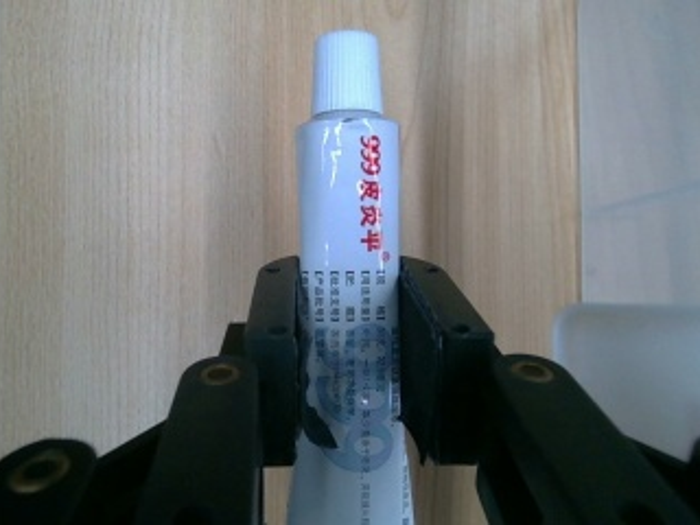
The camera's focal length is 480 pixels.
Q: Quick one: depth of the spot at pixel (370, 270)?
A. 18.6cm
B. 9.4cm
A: B.
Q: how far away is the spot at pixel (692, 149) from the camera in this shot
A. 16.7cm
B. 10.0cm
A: A.
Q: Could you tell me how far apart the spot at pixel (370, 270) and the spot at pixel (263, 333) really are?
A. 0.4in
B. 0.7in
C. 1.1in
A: C.
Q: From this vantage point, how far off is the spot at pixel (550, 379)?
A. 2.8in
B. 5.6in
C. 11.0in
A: A.
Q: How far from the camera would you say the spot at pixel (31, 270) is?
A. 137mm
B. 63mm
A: A.
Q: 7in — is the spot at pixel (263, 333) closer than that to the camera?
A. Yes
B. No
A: A.
